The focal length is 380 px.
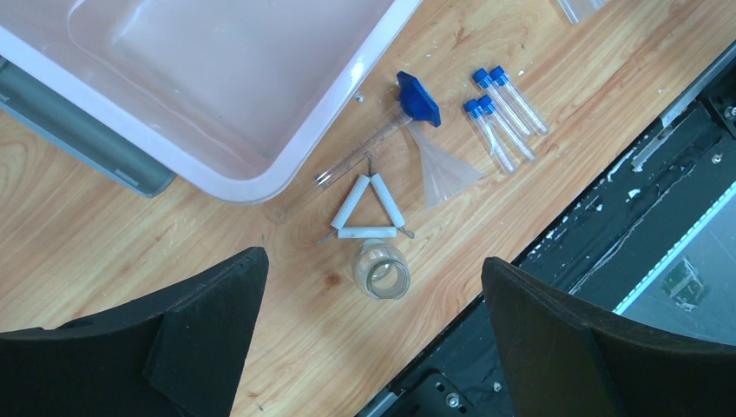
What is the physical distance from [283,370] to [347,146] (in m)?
0.220

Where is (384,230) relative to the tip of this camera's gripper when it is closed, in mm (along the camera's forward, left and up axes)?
(202, -10, 1)

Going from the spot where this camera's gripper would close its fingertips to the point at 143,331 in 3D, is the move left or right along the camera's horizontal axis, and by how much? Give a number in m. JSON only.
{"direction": "left", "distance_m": 0.044}

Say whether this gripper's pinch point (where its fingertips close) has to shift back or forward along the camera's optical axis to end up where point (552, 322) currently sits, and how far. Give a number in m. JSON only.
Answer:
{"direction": "back", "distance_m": 0.061}

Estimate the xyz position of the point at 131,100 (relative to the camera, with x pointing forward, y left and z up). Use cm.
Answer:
(21.7, 14.2, 6.5)

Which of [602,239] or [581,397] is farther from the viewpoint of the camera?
[602,239]

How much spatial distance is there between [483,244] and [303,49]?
253mm

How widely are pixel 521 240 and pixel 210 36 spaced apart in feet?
1.144

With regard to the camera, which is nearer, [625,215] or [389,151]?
[389,151]

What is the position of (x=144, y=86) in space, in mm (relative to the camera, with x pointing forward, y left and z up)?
(294, 182, 100)

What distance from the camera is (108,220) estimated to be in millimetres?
319

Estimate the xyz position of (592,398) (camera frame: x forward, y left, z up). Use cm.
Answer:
(7.3, -4.3, -3.6)

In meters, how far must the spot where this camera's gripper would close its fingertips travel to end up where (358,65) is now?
0.110

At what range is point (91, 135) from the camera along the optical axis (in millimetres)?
195

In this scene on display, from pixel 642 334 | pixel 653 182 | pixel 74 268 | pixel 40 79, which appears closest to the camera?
pixel 642 334

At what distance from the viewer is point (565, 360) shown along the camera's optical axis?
0.083 m

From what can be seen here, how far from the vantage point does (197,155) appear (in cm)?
20.1

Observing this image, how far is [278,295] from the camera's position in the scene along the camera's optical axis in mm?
348

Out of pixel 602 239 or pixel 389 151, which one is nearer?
pixel 389 151

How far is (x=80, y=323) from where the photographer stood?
0.073 metres

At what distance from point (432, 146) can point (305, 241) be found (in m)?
0.149

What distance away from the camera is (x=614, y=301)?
40.5 centimetres

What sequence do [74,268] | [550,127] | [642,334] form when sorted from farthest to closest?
[550,127] → [74,268] → [642,334]

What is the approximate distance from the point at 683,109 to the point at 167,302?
52.3 centimetres

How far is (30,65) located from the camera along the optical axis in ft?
0.574

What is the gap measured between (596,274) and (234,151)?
1.261ft

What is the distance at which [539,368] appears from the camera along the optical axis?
0.315 ft
